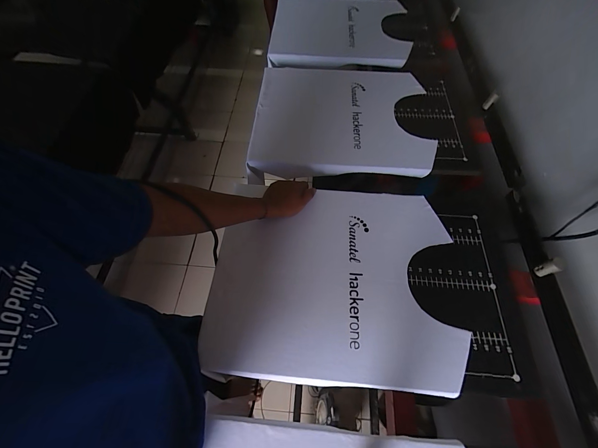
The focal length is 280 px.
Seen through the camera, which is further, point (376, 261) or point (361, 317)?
point (376, 261)

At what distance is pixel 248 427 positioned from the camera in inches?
17.35

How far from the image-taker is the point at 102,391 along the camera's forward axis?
25.0 centimetres

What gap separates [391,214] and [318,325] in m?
0.299

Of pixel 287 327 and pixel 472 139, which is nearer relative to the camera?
pixel 287 327

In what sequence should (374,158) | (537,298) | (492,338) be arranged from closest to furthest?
(492,338) → (537,298) → (374,158)

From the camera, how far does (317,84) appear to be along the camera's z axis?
88.1 centimetres

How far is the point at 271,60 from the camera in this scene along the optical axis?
3.289 feet

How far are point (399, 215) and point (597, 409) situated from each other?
17.53 inches

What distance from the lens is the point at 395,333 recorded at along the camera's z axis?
1.660 ft

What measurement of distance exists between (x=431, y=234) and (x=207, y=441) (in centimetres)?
56.7

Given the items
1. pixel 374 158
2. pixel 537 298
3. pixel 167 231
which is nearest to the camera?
pixel 167 231

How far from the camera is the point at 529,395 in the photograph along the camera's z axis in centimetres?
46.1

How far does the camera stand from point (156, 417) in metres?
0.299

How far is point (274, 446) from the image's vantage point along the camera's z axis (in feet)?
1.405

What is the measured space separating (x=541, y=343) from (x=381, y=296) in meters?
0.424

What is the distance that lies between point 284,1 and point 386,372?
143.9 cm

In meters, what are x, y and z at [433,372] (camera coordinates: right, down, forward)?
(0.231, 0.256, 0.475)

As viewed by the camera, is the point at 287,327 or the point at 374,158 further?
the point at 374,158

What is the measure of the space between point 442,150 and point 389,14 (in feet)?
2.441

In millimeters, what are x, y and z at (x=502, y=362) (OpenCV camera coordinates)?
(359, 246, 488)

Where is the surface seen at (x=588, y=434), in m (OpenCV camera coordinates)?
(0.459, 0.334, 0.437)

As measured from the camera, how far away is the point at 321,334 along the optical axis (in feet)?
1.688
